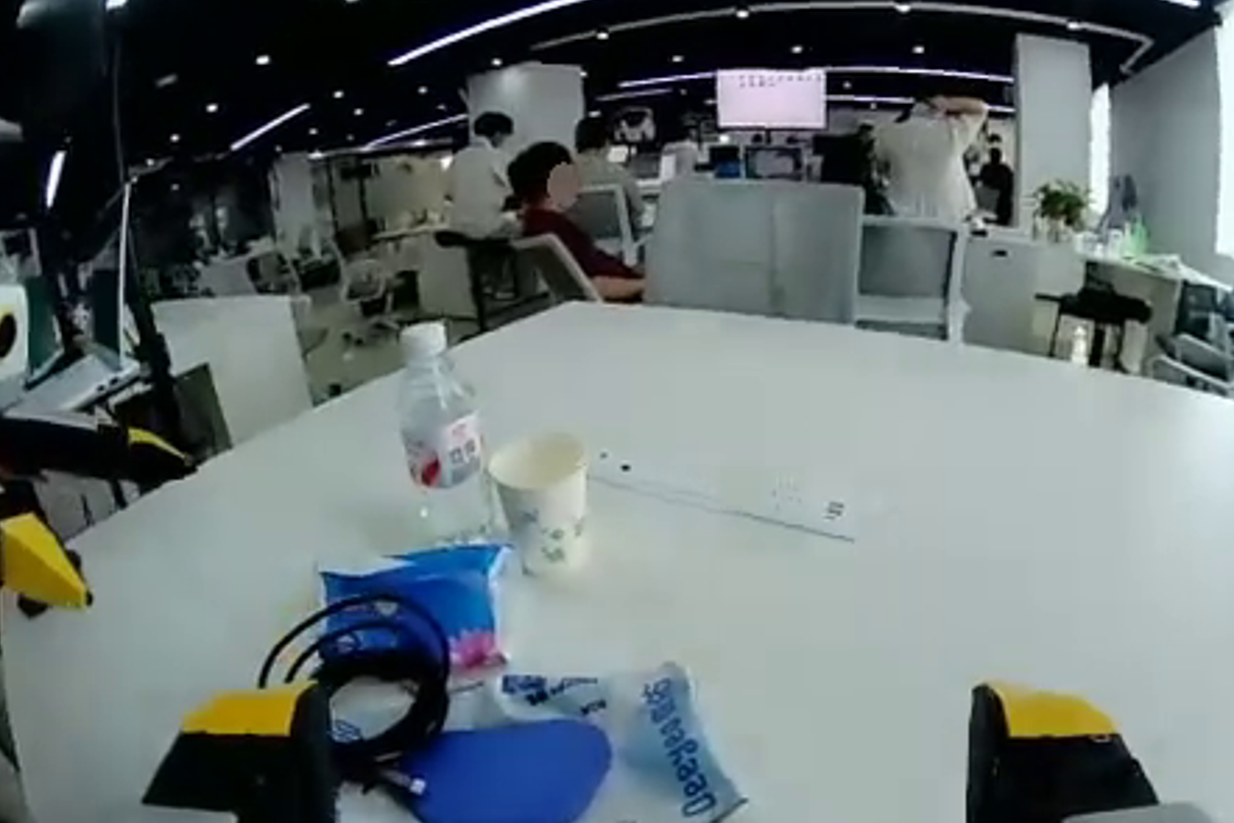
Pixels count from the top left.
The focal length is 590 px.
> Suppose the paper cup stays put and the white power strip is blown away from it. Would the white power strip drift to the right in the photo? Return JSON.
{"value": "yes"}
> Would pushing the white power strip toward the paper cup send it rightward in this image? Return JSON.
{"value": "no"}
